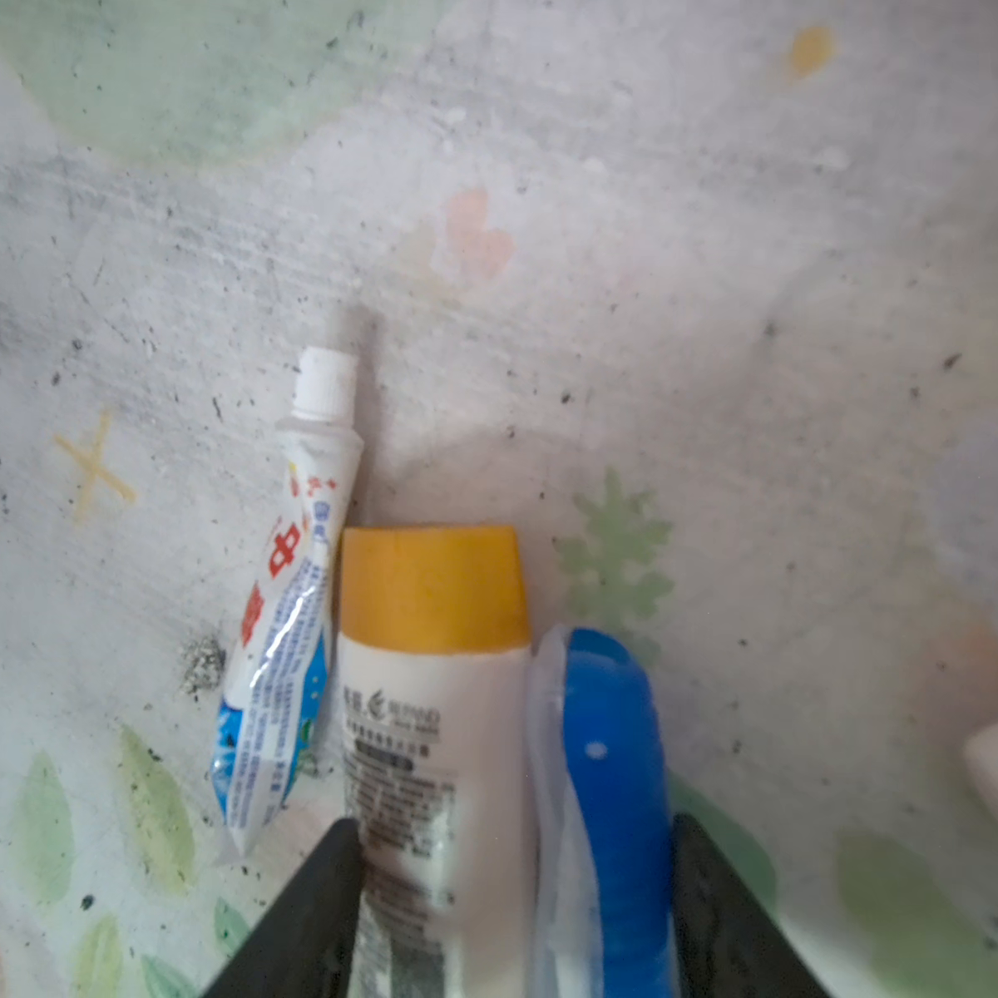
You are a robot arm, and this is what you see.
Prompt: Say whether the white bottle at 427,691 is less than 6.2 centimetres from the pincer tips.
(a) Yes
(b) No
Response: (a)

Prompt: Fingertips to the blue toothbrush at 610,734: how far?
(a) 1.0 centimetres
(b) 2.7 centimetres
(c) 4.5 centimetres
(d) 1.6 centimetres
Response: (b)

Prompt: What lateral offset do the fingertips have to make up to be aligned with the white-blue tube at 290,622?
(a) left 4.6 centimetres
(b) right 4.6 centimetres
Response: (a)

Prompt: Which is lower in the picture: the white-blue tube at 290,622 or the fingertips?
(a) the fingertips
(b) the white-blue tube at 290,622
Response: (a)

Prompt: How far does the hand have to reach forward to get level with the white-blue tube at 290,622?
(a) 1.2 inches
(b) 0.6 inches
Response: (a)

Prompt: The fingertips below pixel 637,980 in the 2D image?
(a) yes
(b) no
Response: (b)

